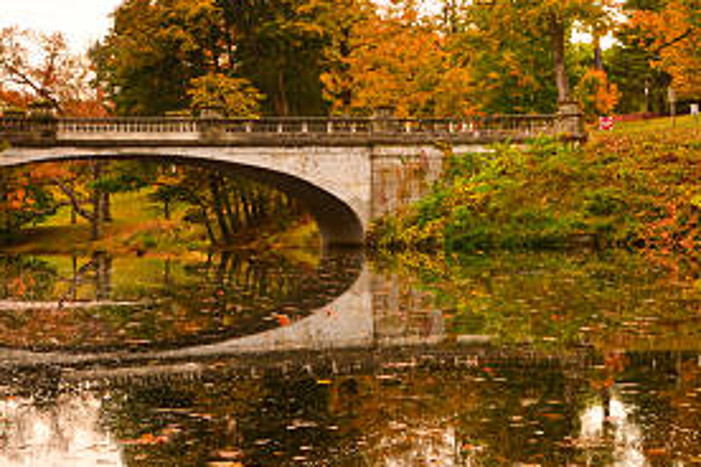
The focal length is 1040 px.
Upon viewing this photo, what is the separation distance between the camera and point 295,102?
4491cm

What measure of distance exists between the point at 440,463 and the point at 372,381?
2.96 meters

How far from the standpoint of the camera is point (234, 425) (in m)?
7.36

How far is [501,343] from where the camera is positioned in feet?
35.6

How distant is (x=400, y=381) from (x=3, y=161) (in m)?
26.9

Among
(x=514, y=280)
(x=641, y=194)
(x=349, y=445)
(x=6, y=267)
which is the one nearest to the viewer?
(x=349, y=445)

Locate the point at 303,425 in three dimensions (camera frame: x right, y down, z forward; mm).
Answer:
(-305, 1293, 7247)

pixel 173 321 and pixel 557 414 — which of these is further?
pixel 173 321

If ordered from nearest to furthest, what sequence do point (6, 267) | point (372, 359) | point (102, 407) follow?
1. point (102, 407)
2. point (372, 359)
3. point (6, 267)

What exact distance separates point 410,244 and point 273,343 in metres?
21.3

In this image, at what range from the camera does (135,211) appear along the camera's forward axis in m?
67.7

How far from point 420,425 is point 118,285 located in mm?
17890

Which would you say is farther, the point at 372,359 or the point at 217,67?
the point at 217,67

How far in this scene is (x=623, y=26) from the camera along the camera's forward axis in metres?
36.9

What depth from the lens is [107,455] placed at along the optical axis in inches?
260

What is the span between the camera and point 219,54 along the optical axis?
42148mm

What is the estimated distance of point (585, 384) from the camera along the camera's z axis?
27.2 feet

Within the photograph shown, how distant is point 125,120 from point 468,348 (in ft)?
79.7

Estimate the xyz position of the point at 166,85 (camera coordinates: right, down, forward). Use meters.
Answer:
(-7.32, -5.99, 42.37)

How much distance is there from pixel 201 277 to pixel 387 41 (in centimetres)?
1456

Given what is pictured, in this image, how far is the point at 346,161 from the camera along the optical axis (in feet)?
113

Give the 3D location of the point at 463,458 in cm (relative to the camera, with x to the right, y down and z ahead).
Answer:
(66, 130, 611)
